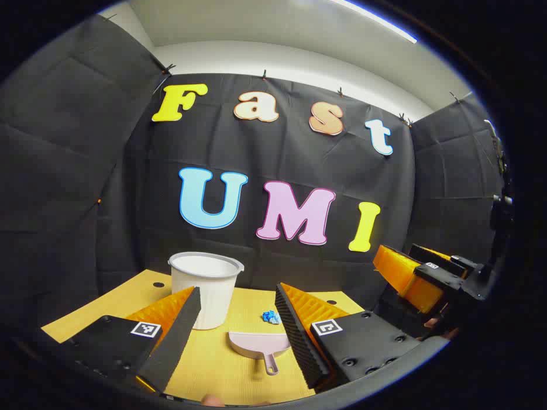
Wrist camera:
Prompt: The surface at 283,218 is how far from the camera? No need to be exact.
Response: 87 cm

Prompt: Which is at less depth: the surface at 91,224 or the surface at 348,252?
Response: The surface at 91,224

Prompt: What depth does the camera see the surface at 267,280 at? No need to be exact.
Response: 84 cm

